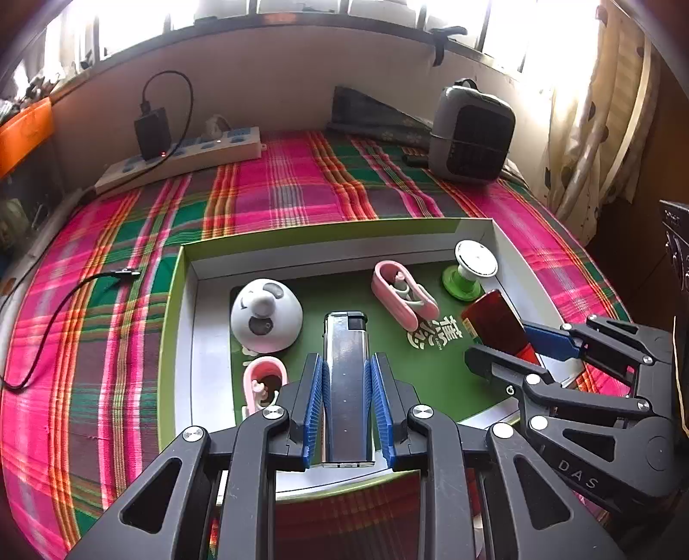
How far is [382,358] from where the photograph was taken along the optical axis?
113 millimetres

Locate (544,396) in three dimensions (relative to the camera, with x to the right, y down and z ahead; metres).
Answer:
(0.086, 0.044, 0.083)

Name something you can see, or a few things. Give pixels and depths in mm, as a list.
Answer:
- silver lighter (347, 388): 113 mm

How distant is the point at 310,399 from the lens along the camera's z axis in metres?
0.09

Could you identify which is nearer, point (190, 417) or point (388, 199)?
point (190, 417)

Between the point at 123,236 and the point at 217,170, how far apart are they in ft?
0.46

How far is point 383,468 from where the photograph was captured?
111mm

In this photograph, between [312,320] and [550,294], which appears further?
[550,294]

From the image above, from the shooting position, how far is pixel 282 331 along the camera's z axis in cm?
14.0

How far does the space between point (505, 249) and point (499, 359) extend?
111 mm

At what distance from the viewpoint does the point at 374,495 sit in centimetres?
10.3

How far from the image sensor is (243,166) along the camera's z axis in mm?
287

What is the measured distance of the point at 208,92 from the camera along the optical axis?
28.0cm

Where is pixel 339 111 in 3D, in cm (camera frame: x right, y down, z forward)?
(-0.7, -29.9, 36.6)

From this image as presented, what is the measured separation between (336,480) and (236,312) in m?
0.10

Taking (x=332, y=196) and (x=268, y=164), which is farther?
(x=268, y=164)

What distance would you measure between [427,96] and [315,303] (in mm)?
448

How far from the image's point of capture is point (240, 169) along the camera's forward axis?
28.0 cm
